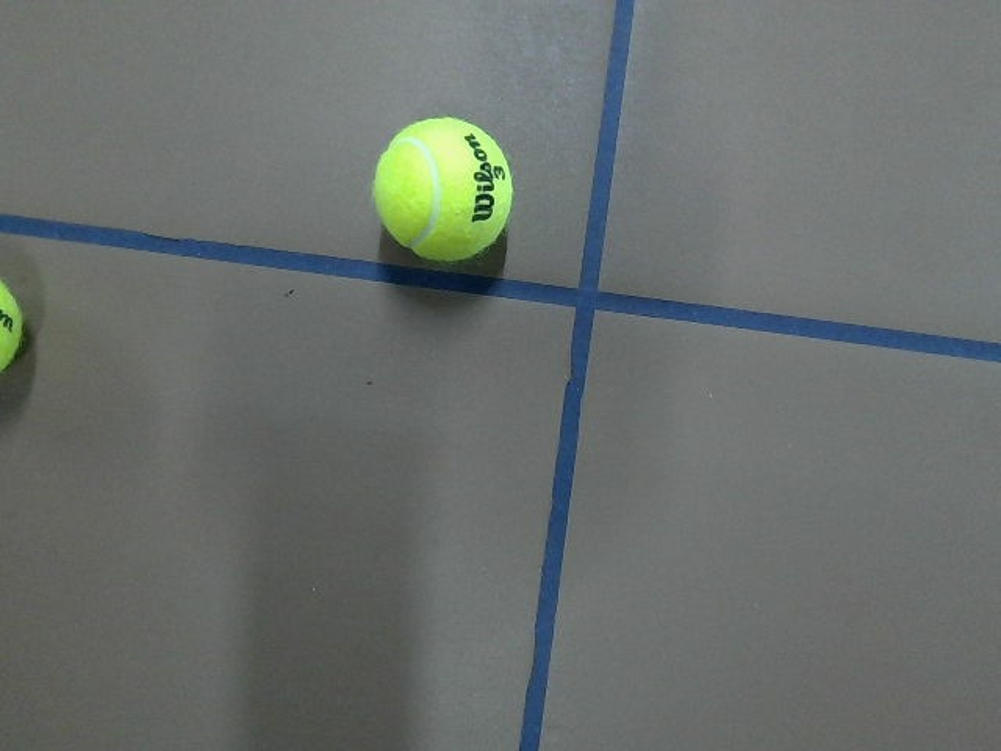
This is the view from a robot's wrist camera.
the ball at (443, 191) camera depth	32.7 centimeters
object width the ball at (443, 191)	6.6 centimeters
